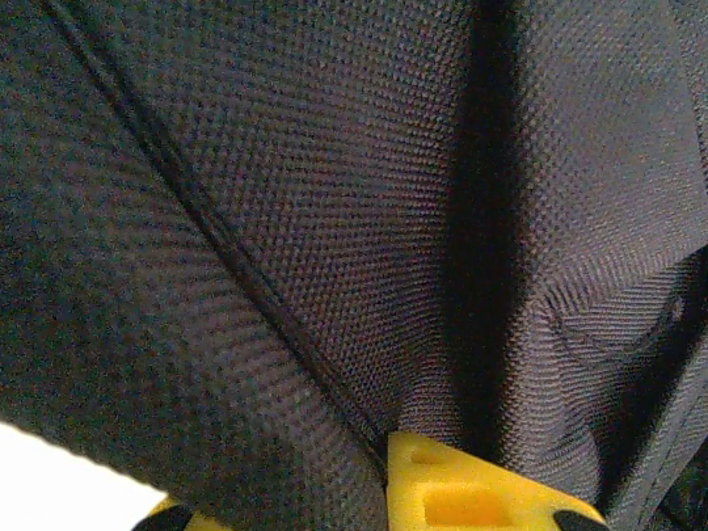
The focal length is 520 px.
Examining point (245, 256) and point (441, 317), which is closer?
point (245, 256)

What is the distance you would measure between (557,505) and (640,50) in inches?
2.70

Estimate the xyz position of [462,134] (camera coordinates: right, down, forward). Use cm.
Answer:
(1.6, -2.0, 7.8)

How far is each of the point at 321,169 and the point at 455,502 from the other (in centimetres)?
4.9

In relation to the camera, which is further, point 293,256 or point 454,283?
point 454,283

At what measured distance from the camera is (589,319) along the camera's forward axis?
0.318ft

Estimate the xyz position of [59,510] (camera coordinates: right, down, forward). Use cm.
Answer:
(-8.1, 6.7, 14.2)

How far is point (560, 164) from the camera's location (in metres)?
0.076

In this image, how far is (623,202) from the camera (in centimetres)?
8.7

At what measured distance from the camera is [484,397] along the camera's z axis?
0.092m

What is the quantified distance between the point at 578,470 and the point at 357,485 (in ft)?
0.214

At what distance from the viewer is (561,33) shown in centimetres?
7.0

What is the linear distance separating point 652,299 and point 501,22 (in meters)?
0.075

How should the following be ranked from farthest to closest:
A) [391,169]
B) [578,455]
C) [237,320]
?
[578,455]
[391,169]
[237,320]

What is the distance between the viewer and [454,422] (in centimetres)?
9.7

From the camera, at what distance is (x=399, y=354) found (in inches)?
3.39

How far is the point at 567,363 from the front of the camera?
0.322ft

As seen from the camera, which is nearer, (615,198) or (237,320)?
(237,320)

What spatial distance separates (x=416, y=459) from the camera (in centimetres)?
7.7

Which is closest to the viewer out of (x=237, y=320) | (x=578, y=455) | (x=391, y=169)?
(x=237, y=320)

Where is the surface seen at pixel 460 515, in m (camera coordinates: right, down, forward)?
(0.015, 0.035, 0.071)
